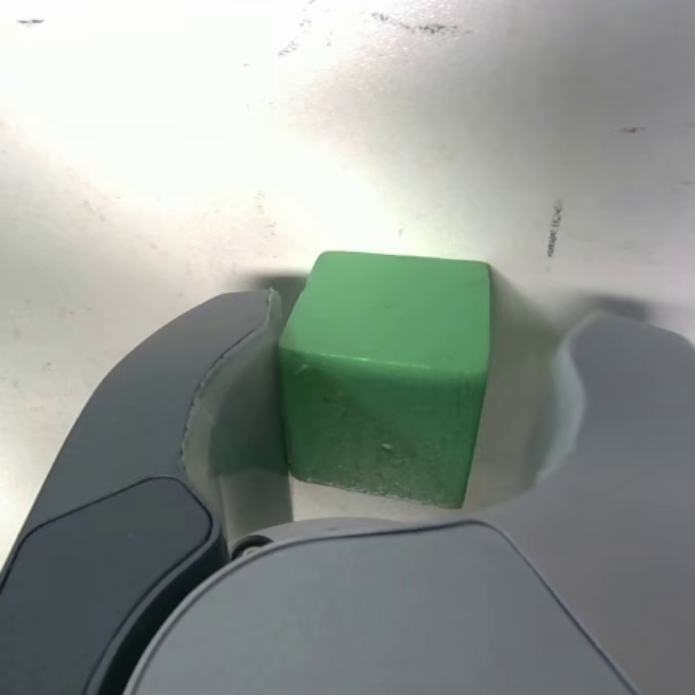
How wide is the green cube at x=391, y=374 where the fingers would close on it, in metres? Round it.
Something like 0.04 m.
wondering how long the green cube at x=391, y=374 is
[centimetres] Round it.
Best guess, 5 cm.
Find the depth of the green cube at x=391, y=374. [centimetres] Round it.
That's 10 cm.
